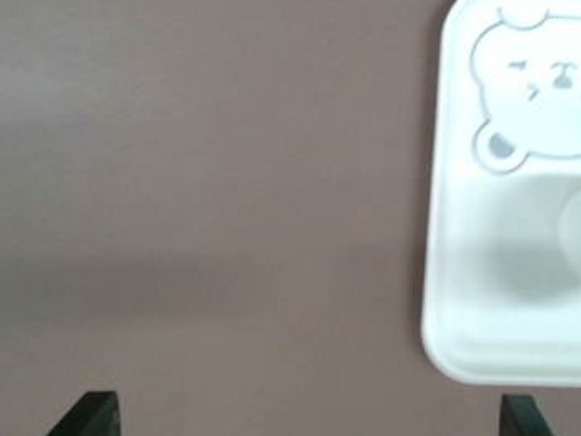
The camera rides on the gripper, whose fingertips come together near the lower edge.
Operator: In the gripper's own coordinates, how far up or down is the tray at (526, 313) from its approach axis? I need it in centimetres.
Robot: 2.9 cm down
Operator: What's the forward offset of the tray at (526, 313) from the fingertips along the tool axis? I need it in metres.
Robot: 0.202 m
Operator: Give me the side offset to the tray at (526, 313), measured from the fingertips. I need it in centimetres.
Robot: 11.1 cm to the right
